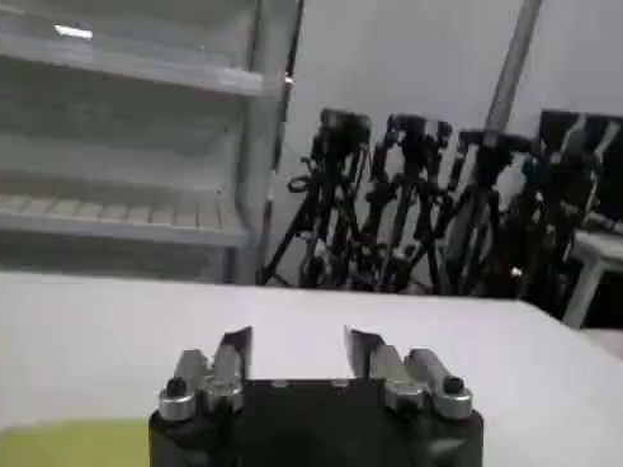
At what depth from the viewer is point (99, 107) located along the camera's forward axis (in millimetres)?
1176

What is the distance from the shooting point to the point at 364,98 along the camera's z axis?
1.595m

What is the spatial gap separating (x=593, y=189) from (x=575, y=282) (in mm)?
354

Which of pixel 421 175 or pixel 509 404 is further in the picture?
pixel 421 175

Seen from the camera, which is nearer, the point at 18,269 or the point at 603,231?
the point at 18,269

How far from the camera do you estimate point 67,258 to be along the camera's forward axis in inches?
48.74

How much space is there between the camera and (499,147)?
1339 mm

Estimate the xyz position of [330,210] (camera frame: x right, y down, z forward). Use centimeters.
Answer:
(4.9, -6.4, 116.9)

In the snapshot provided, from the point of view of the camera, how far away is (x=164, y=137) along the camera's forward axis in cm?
125.3

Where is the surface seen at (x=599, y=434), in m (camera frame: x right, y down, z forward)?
(0.280, 0.197, 0.429)

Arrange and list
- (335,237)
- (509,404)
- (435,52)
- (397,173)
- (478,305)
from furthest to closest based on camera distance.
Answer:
(435,52), (397,173), (335,237), (478,305), (509,404)

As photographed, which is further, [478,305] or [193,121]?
[193,121]

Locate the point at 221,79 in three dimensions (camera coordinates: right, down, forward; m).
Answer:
(-0.209, -0.355, 0.954)

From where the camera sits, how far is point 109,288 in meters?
0.511

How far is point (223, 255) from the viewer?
1398mm

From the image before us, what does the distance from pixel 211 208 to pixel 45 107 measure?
1.822ft

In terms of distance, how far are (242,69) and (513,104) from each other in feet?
3.902

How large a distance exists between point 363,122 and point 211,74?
0.387m

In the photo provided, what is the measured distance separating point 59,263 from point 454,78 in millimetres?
1583

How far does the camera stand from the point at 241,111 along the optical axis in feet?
4.247

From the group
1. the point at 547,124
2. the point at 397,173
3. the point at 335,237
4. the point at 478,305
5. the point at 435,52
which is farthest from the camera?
the point at 547,124

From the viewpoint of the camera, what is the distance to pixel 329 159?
119.9 centimetres

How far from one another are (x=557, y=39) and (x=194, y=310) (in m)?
1.922
